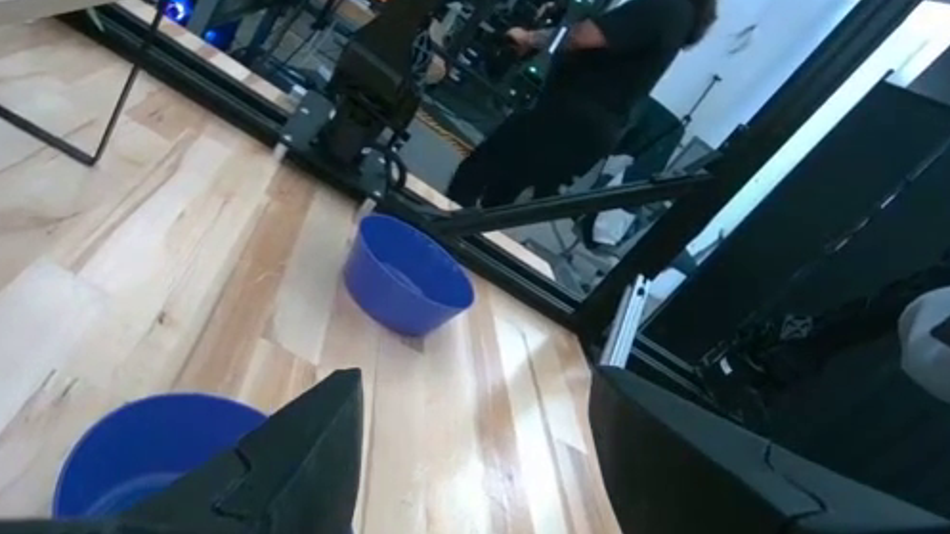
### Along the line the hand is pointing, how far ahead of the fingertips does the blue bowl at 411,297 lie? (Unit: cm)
38.0

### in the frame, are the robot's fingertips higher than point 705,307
no

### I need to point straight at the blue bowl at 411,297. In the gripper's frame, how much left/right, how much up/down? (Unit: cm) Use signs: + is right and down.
[-2.4, 12.2]

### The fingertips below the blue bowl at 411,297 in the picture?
yes

